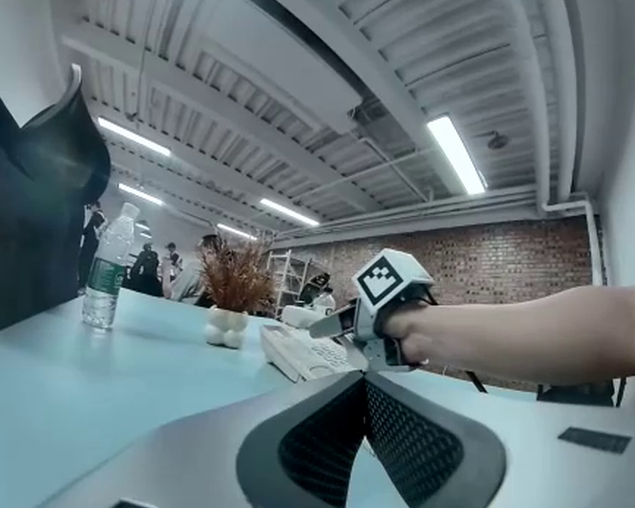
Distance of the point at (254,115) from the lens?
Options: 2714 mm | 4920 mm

2714 mm

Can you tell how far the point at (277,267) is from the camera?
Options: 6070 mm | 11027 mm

6070 mm

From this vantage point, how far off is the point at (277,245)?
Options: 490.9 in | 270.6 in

270.6 in

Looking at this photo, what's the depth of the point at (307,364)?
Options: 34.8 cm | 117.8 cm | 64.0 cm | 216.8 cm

34.8 cm

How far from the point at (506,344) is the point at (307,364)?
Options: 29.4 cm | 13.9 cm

29.4 cm

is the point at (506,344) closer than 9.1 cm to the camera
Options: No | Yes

No

